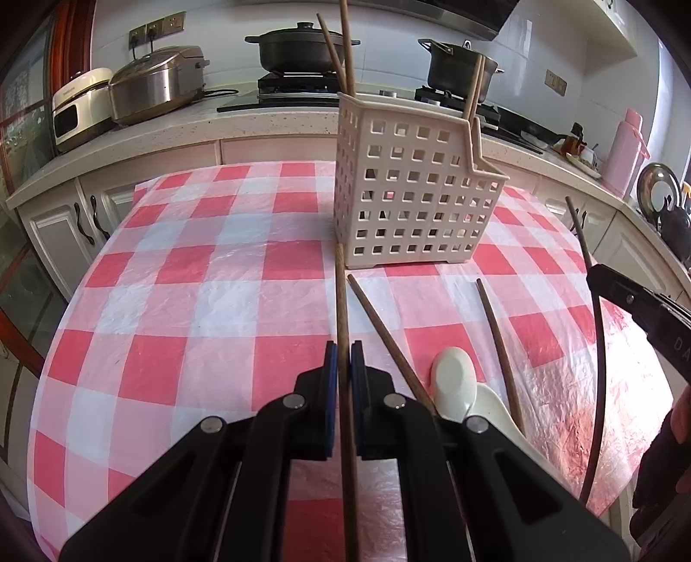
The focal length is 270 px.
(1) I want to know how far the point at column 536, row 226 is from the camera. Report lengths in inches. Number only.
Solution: 14.8
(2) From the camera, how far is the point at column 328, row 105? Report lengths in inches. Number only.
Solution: 16.9
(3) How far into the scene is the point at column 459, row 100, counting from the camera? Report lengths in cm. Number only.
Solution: 55.6
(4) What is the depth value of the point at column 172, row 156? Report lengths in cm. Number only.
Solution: 37.5
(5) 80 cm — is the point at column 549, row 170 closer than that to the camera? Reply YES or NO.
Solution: YES
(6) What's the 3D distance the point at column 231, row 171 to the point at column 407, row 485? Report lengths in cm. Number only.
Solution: 47.5
